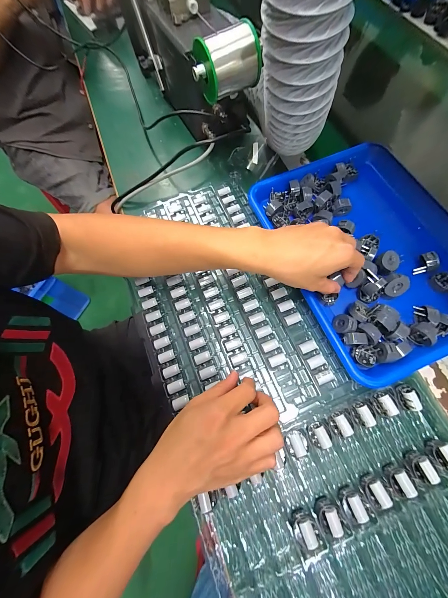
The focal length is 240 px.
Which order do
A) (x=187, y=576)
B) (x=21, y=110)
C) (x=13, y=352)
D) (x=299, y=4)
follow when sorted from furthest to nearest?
(x=187, y=576) → (x=21, y=110) → (x=13, y=352) → (x=299, y=4)

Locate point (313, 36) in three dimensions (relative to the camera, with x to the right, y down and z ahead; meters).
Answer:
(0.079, -0.233, 0.215)

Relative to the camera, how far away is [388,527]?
0.250 meters

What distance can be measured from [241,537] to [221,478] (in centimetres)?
10.0

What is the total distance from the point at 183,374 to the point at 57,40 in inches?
37.02

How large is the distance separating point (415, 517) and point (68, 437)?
1.326 ft

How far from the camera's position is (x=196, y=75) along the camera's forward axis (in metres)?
0.326

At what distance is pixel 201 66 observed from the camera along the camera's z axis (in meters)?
0.320

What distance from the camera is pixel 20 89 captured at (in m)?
0.634

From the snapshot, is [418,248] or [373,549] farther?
[418,248]

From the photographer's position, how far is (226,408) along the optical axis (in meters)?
0.223

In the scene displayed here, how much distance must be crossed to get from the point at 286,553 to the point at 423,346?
0.900 feet

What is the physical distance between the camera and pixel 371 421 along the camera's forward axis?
266 mm

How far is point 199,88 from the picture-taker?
342mm

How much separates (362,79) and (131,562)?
160.0 cm

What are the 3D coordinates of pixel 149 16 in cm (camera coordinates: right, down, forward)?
(-11.9, -45.5, 39.0)

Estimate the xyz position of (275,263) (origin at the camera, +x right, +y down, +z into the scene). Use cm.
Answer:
(5.3, -3.7, 24.9)

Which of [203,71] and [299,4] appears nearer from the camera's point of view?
[299,4]

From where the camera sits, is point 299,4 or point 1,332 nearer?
point 299,4

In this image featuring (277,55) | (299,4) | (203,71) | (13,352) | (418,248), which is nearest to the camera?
(299,4)

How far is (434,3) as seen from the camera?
0.560 metres

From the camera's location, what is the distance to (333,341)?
0.982ft

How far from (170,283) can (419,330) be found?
320mm
